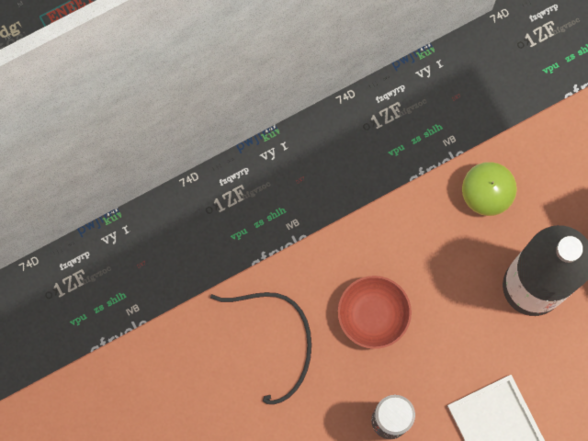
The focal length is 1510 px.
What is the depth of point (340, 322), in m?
2.12
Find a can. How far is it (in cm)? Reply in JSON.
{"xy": [393, 417], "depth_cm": 199.3}
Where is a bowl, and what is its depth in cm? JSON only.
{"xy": [374, 311], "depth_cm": 215.1}
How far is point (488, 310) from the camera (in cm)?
215.4
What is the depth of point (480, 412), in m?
2.12
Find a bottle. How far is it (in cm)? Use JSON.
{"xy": [547, 270], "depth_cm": 190.1}
